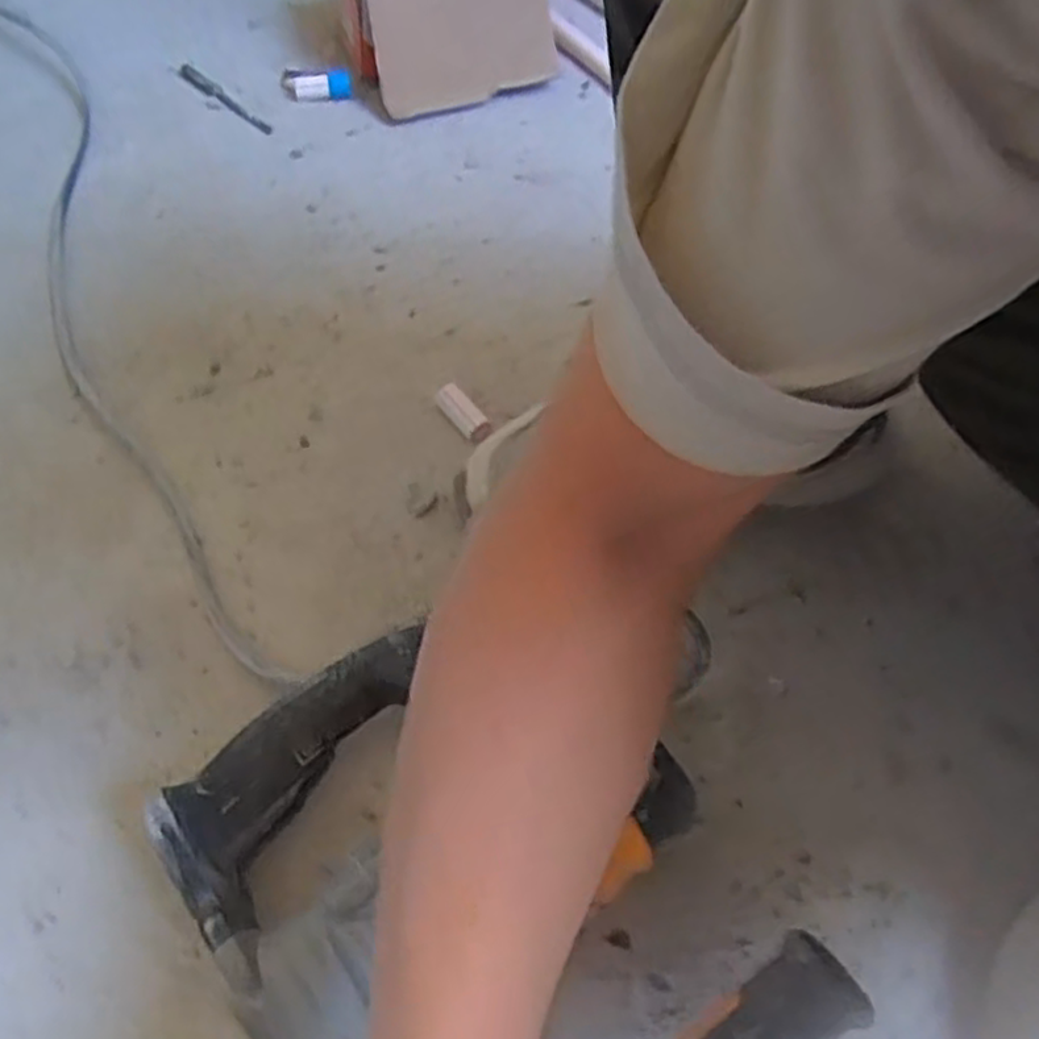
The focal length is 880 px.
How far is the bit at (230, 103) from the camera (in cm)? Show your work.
Edge pixels: (179, 67), (272, 132)
Actual size ≈ 10.5 cm
Size in the image = √((272 − 179)² + (132 − 67)²) = 113 px
Distance = focal length × actual size / size in the image = 880 × 10.5 / 113 = 81.8 cm
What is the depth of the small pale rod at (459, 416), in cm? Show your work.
Edge pixels: (440, 387), (484, 437)
Actual size ≈ 4.7 cm
Size in the image = √((484 − 440)² + (437 − 387)²) = 67 px
Distance = focal length × actual size / size in the image = 880 × 4.7 / 67 = 61.7 cm
